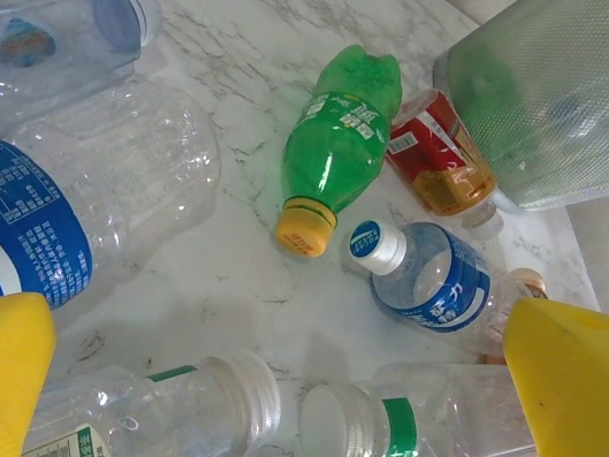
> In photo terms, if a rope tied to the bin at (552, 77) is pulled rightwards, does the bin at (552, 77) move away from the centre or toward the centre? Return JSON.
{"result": "away from the centre"}
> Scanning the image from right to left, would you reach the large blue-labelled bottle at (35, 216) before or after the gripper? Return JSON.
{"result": "after"}
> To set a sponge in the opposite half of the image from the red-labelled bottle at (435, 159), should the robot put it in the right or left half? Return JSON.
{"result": "left"}
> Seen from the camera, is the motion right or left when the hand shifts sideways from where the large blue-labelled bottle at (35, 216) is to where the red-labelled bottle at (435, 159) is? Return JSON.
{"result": "right"}
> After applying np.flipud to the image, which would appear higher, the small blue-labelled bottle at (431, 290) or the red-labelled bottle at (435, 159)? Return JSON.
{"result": "the small blue-labelled bottle"}
